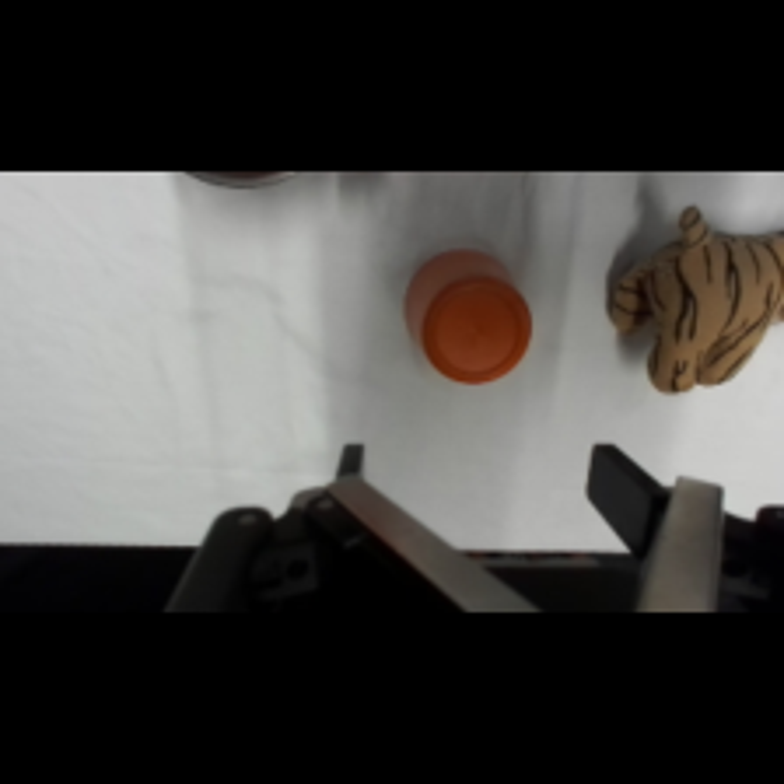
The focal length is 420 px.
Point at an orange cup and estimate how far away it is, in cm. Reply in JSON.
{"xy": [467, 313], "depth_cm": 21.5}
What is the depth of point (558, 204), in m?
0.273
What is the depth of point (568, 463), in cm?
33.6
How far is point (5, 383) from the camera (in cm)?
33.1
